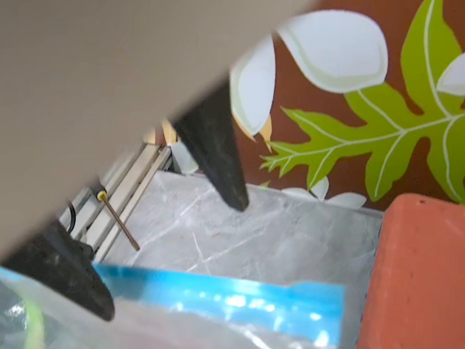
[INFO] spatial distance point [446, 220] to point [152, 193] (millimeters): 317
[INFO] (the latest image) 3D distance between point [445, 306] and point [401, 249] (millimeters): 54
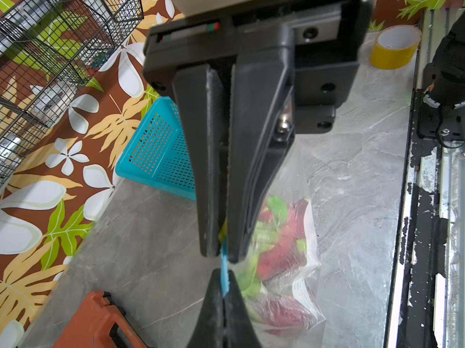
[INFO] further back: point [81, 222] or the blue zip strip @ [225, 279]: point [81, 222]
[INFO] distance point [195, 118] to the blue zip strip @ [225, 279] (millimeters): 66
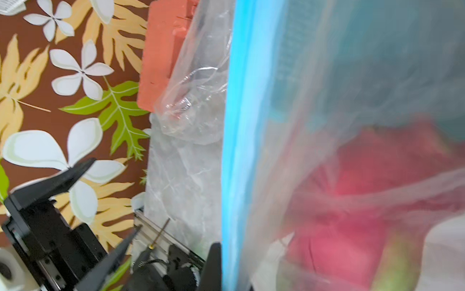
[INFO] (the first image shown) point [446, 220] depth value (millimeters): 375
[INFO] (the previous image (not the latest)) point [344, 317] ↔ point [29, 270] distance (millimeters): 742
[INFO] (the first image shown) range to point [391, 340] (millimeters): 285
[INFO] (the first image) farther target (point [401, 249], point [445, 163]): point [445, 163]
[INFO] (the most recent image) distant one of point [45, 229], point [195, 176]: point [195, 176]
